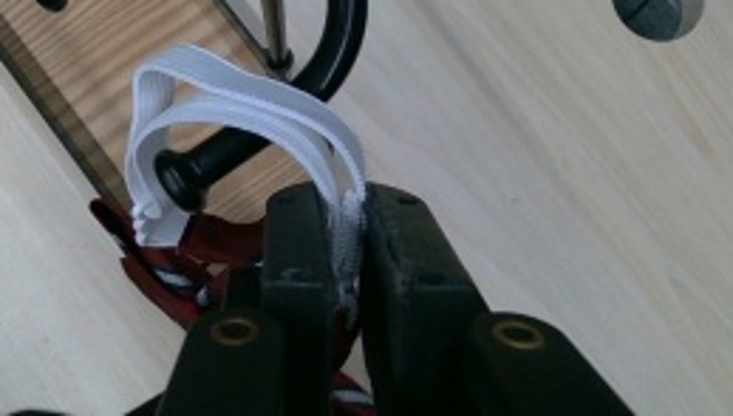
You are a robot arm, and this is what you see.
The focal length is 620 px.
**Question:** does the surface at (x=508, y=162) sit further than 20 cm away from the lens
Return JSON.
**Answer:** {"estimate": true}

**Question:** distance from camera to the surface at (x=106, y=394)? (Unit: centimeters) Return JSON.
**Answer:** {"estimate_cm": 28.2}

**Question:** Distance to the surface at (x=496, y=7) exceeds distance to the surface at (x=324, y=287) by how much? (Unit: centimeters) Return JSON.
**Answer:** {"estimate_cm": 25.2}

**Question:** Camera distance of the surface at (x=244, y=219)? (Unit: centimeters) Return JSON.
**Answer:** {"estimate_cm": 28.9}

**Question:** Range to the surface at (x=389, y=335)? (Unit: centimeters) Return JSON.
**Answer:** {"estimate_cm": 7.6}

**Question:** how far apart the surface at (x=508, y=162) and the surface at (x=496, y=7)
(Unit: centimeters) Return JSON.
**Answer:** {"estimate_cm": 8.1}

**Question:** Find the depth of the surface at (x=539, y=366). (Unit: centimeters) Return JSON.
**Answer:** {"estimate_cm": 6.6}

